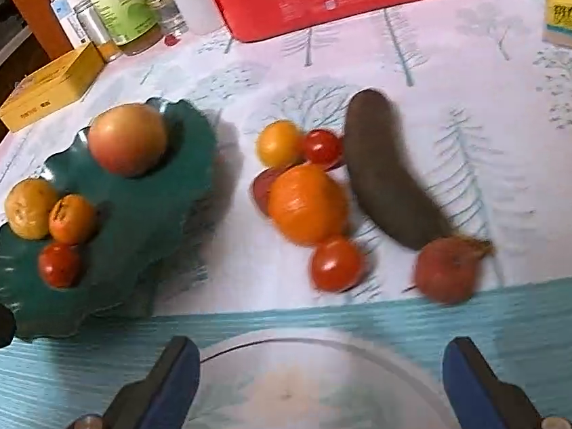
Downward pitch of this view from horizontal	47°
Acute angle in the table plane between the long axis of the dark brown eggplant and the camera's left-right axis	83°
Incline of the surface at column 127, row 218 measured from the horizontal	2°
